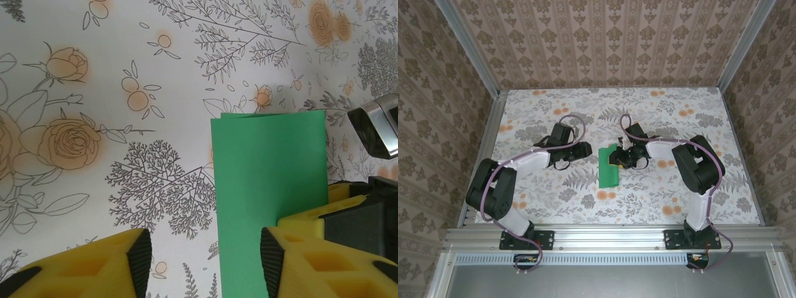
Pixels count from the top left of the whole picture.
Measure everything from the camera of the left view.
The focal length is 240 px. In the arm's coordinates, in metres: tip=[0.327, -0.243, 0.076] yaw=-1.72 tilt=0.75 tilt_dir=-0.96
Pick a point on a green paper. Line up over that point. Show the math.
Green paper: pixel (270, 174)
Going straight down, the gripper lands at: (147, 210)
Error right in the image ≈ 0.086 m
Error up in the image ≈ 0.018 m
Image right, in the arm's axes = (cos(yaw), sin(yaw)) = (cos(-1.72), sin(-1.72)) = (-0.149, -0.989)
Image up, in the arm's axes = (-sin(yaw), cos(yaw)) = (0.989, -0.149)
Move = error right * image right + error up * image up = 0.086 * (-0.149, -0.989) + 0.018 * (0.989, -0.149) = (0.005, -0.088) m
Goal = tip + move = (0.327, -0.243) + (0.005, -0.088) = (0.332, -0.331) m
Distance to move = sqrt(0.005^2 + (-0.088)^2) = 0.088 m
Lined up before the move (within 0.02 m)? 0.088 >= 0.02, so no
